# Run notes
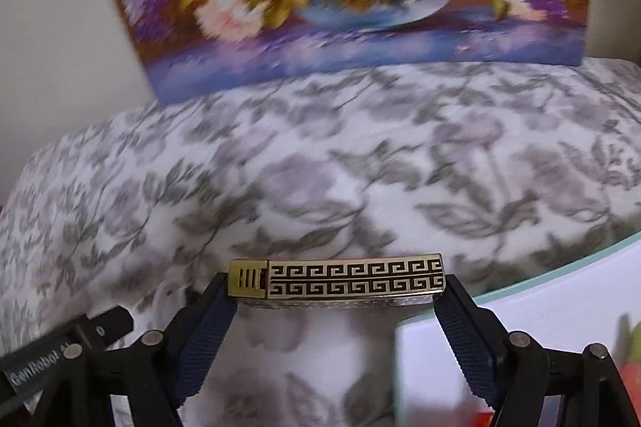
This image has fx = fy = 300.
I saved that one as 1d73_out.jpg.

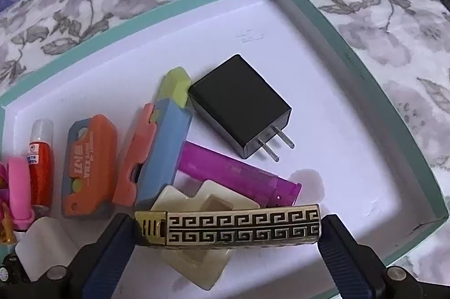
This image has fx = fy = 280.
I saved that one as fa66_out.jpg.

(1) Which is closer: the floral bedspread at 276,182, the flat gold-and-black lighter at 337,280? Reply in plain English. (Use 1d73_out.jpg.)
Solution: The closer one is the flat gold-and-black lighter.
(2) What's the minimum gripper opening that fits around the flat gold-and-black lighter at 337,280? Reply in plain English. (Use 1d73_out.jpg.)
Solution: It measures about 17 millimeters.
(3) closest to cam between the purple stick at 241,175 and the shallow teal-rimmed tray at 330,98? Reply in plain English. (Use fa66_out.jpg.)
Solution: It looks like the purple stick is nearer.
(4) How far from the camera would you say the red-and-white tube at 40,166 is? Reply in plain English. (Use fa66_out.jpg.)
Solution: The camera is 176 millimeters from the red-and-white tube at 40,166.
